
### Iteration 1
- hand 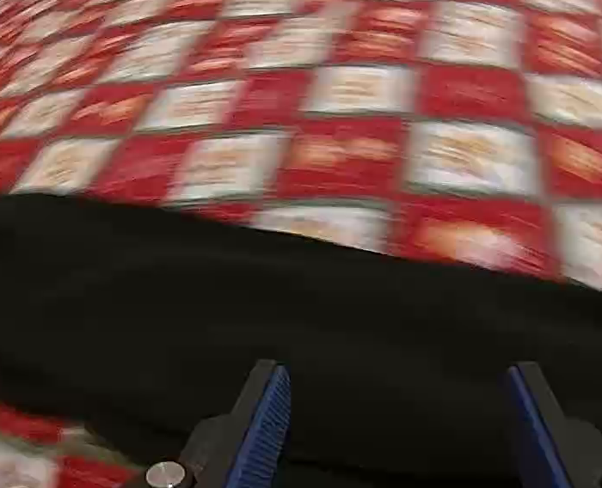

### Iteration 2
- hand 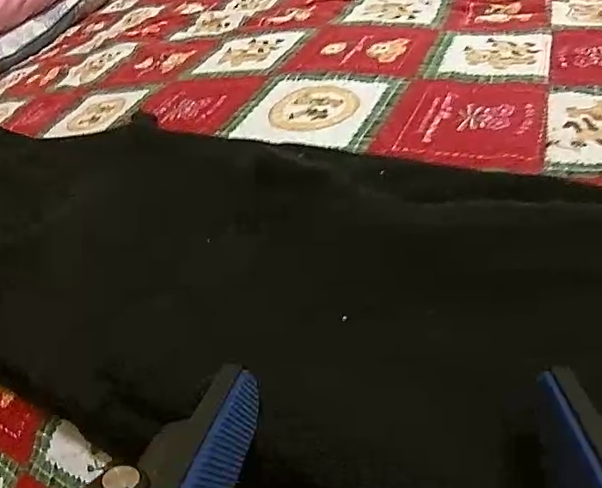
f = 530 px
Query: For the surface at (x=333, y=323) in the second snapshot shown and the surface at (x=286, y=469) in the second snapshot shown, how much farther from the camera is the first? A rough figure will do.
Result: 3 cm
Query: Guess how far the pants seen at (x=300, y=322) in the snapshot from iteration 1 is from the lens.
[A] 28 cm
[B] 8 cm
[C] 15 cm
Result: [A]
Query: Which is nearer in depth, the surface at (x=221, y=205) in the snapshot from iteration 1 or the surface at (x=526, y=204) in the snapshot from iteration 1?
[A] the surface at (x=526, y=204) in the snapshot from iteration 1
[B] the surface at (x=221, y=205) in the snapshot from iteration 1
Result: [A]
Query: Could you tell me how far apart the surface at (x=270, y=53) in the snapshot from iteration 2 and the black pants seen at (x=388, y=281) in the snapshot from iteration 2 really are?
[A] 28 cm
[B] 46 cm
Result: [A]
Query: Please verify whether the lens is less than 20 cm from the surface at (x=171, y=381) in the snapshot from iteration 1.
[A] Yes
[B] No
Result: [B]
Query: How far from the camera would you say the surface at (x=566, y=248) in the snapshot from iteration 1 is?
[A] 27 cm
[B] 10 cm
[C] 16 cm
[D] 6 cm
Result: [A]
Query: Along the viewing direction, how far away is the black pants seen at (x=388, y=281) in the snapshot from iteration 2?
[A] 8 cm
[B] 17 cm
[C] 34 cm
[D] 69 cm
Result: [B]
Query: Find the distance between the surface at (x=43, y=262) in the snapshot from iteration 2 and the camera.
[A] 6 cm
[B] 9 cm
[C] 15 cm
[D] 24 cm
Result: [D]
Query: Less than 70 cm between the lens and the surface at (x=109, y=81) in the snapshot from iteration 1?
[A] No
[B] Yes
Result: [B]
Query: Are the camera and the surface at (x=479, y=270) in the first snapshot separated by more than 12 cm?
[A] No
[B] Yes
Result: [B]
